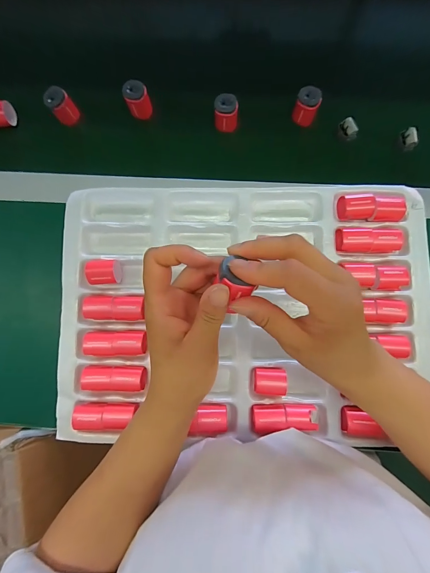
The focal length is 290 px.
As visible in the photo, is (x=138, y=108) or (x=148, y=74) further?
(x=148, y=74)

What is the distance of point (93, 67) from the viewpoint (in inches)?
42.60

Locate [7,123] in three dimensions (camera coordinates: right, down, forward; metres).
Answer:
(-0.289, -0.228, 0.404)

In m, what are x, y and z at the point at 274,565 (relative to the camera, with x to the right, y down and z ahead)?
(0.035, 0.164, 0.170)

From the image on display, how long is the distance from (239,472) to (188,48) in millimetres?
1345

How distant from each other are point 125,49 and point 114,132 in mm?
295

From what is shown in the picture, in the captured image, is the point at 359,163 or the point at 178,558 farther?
the point at 359,163

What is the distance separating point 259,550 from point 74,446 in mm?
300

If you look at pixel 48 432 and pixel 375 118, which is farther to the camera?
pixel 375 118

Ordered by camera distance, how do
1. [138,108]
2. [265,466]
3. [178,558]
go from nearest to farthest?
[178,558], [265,466], [138,108]

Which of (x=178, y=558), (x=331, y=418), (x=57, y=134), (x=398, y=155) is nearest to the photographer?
(x=178, y=558)

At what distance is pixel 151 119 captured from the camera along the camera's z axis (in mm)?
1262

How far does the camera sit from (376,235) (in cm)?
35.0

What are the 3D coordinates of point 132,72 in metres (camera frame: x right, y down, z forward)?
(-0.318, -0.830, 1.124)

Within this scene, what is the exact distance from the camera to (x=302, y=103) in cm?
37.5

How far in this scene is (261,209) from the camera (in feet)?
1.26

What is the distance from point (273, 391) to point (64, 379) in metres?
0.26

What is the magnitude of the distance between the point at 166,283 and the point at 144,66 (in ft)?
4.09

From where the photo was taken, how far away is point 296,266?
0.19 meters

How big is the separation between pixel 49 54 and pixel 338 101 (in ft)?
3.32

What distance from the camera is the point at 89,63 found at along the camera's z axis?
107.0cm

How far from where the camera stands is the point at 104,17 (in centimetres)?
98.9

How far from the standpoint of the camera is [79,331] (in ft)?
1.19
